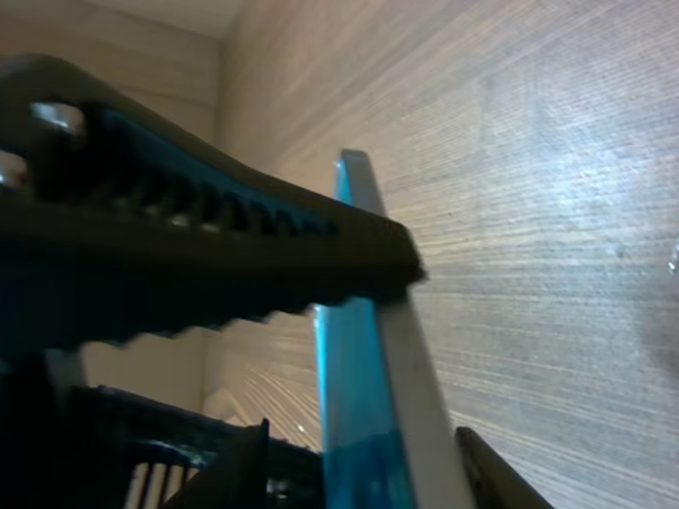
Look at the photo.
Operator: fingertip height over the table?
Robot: roughly 5.4 inches
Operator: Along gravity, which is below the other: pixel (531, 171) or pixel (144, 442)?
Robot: pixel (531, 171)
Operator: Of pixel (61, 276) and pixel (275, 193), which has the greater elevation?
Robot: pixel (61, 276)
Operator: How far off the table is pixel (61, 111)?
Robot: roughly 7.5 inches
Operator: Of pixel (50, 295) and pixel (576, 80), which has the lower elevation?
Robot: pixel (576, 80)
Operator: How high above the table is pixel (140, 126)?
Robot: roughly 7.0 inches
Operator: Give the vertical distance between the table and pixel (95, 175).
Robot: roughly 7.2 inches
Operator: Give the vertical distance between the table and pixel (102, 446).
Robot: roughly 7.0 inches
